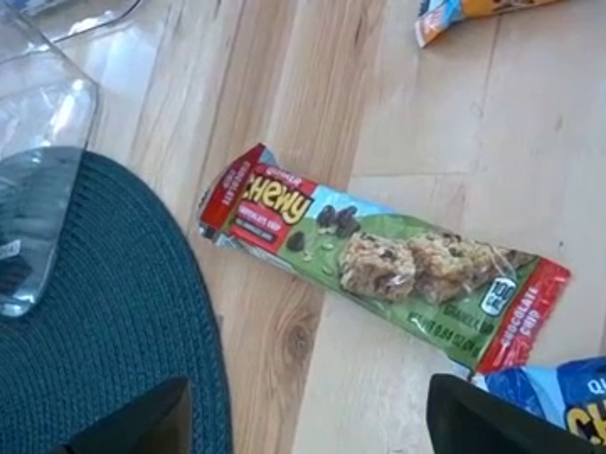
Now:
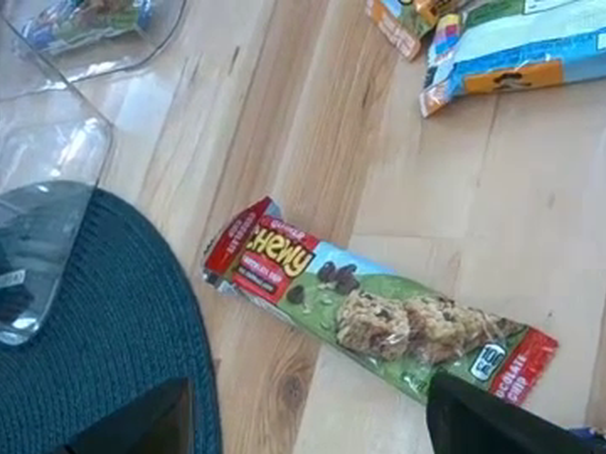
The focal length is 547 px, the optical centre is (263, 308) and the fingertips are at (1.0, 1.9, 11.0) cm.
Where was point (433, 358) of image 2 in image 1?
[441, 296]
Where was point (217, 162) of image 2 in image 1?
[208, 113]
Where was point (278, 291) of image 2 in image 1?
[277, 240]
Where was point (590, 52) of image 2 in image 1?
out of view
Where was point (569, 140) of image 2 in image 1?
[577, 59]
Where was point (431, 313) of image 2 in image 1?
[437, 250]
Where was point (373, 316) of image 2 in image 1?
[376, 258]
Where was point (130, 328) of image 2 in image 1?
[130, 291]
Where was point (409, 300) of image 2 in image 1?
[413, 238]
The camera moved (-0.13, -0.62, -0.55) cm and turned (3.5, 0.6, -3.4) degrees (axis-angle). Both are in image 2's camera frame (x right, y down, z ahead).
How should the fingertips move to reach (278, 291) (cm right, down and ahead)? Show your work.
In image 1: (277, 240)
Lens distortion: small, but the parallax is too slight for a reliable depth
Estimated depth ≈ 20.4 cm
Right of the camera = (x - centre x) × depth / focal length = (278 - 263) × 20.4 / 547 = 0.6 cm
Down from the camera = (y - centre y) × depth / focal length = (291 - 308) × 20.4 / 547 = -0.6 cm
From the fingertips = (right, down, depth) - fingertips = (0.6, -0.6, 20.4) - (1.0, 1.9, 11.0) = (-0.4, -2.5, 9.4) cm
Is that point where the fingertips would close? no
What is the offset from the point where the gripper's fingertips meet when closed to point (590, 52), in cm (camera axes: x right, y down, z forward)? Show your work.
In image 1: out of view, so can't triangulate
Estimated depth ≈ 16.9 cm
Right of the camera = (x - centre x) × depth / focal length = (590 - 263) × 16.9 / 547 = 10.1 cm
Down from the camera = (y - centre y) × depth / focal length = (52 - 308) × 16.9 / 547 = -7.9 cm
From the fingertips = (right, down, depth) - fingertips = (10.1, -7.9, 16.9) - (1.0, 1.9, 11.0) = (9.1, -9.8, 5.9) cm
Is that point where the fingertips would close? no
